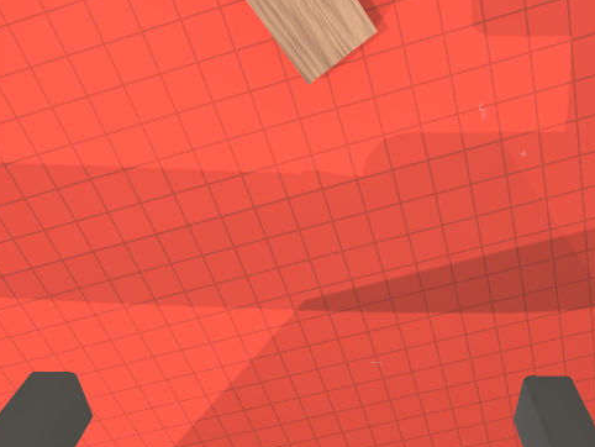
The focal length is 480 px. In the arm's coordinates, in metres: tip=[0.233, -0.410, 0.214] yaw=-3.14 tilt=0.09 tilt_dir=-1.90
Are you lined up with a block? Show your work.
Block: at (299, 1)
Going straight down, the gripper lands at: (323, 185)
Offset right in the picture ≈ -0.005 m
Offset up in the picture ≈ 0.065 m
Picture right, in the arm's axes = (cos(yaw), sin(yaw)) = (cos(-3.14), sin(-3.14)) = (-1.000, -0.002)
Picture up, in the arm's axes = (-sin(yaw), cos(yaw)) = (0.002, -1.000)
Move = offset right × picture right + offset up × picture up = -0.005 × (-1.000, -0.002) + 0.065 × (0.002, -1.000) = (0.005, -0.065) m
Target = tip + move = (0.233, -0.410) + (0.005, -0.065) = (0.238, -0.475) m
Length of the move = √(0.005² + (-0.065)²) = 0.065 m
Lined up (within 0.02 m)? 0.065 ≥ 0.02, so no
